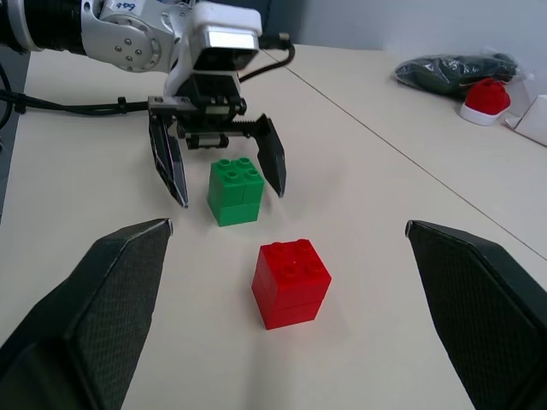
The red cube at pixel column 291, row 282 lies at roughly 16.7 centimetres from the camera.
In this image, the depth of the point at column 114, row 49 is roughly 27.3 centimetres.
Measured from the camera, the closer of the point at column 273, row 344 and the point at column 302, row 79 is the point at column 273, row 344.
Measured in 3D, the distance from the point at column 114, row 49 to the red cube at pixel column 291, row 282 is 23.9 centimetres.
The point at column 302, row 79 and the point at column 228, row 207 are 38.6 centimetres apart.
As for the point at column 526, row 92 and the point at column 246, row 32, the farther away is the point at column 526, row 92.
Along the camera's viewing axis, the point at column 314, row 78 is 56.6 centimetres out.
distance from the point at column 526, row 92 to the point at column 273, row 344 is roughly 70.3 centimetres
